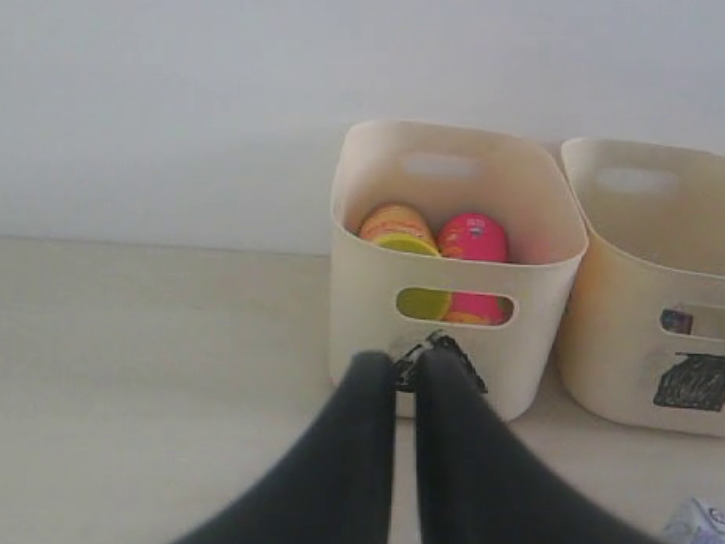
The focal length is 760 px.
**Question:** Is distance camera to point <566, 186> smaller than 9.5 inches?
**Answer:** no

**Question:** How far back from the lens is point <703, 276>? [inches]
**Answer:** roughly 19.0 inches

**Question:** Tell me which of point <593, 217> and point <410, 441> sits nearer to the lens.
**Answer:** point <410, 441>

**Question:** I need to know: is point <2, 329> nearer the camera than point <141, 198> is?
**Answer:** yes

**Question:** Work out how far point <601, 47> is from the camera's viewpoint. [inches]
**Answer:** roughly 25.4 inches

**Question:** Please compute the straight-line distance between point <141, 198> and point <703, 276>. [inches]
**Answer:** roughly 19.0 inches

**Question:** Could you work out the distance between point <2, 329> and point <566, 186>? [inches]
**Answer:** roughly 17.5 inches

**Question:** What is the Euclidean distance between point <593, 217> and point <601, 47>? [inches]
**Answer:** roughly 6.6 inches

